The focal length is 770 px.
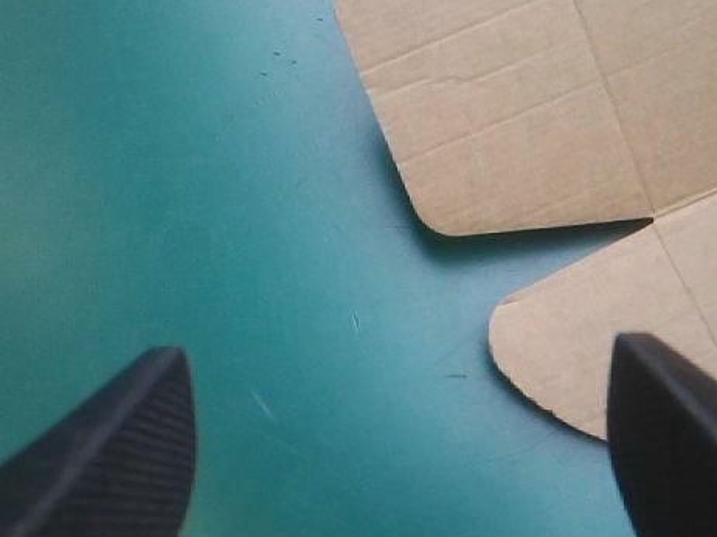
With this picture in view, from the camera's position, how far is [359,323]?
1.164ft

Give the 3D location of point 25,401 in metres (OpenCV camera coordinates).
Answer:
(-0.150, 0.059, 0.365)

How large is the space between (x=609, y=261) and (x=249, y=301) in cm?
16.6

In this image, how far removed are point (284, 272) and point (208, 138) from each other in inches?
3.25

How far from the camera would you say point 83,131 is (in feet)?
1.306

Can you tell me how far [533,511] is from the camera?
0.326m

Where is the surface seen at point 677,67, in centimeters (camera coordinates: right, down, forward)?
(14.1, -8.9, 32.8)

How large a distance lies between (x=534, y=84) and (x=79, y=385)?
24.5 cm

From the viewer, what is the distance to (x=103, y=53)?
409 mm

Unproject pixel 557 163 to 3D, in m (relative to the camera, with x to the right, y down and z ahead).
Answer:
(0.088, -0.046, 0.332)

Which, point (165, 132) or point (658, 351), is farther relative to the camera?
point (165, 132)

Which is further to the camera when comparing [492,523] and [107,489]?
[492,523]

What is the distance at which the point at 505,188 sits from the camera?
33.2cm

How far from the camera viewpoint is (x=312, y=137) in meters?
0.382

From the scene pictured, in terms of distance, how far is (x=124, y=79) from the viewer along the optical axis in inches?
15.89

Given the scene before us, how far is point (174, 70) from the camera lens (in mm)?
402

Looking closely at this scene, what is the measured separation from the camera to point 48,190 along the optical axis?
391mm

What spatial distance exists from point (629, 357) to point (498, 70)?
23.6cm

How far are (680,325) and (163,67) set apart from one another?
0.932 feet

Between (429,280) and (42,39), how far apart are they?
0.249m
